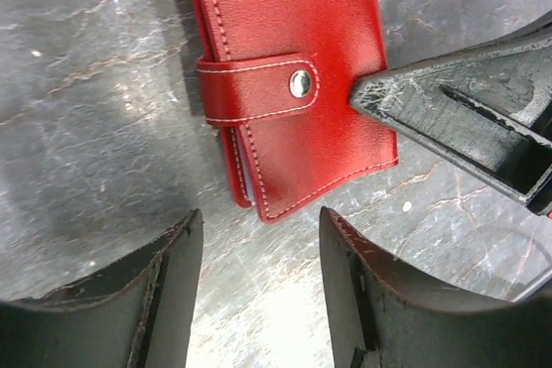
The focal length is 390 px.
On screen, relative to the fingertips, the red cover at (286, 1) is higher.
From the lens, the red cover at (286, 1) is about 13.2cm away.
